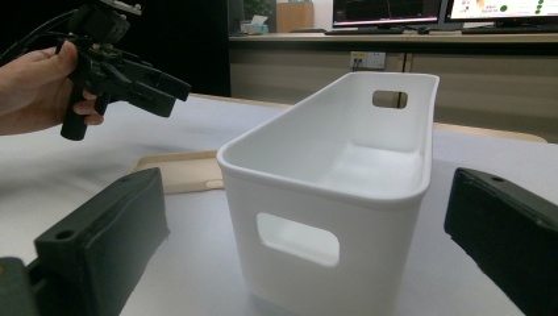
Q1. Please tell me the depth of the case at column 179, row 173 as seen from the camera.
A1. About 33.0 cm.

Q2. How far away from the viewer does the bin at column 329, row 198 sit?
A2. About 11.4 cm.

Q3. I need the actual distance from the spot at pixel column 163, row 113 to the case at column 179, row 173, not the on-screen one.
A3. About 7.4 cm.

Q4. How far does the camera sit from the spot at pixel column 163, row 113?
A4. About 29.0 cm.

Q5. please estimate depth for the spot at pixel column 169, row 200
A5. About 28.0 cm.

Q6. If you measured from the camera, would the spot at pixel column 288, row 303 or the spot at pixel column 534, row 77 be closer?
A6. The spot at pixel column 288, row 303.

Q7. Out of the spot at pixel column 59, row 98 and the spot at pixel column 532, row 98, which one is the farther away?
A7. The spot at pixel column 532, row 98.

